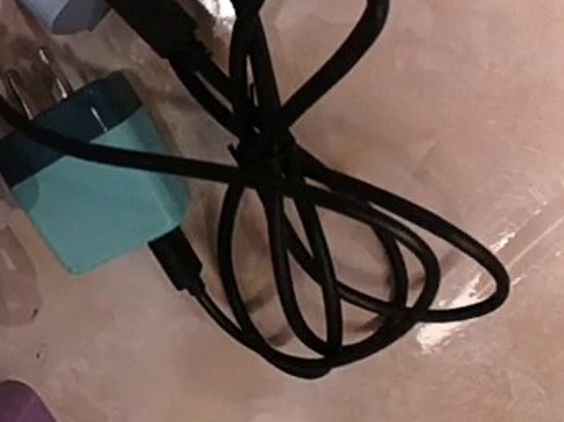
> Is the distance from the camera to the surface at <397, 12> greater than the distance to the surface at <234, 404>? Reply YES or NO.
NO
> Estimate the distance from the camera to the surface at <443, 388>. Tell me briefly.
The surface at <443, 388> sits about 19.8 cm away.
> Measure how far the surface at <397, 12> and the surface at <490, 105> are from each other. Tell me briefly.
approx 3.9 cm
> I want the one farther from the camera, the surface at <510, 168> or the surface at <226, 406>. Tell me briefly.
I think the surface at <226, 406>.
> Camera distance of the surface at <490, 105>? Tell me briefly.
Looks like 16.3 cm.
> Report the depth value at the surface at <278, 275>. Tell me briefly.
Close to 15.5 cm.
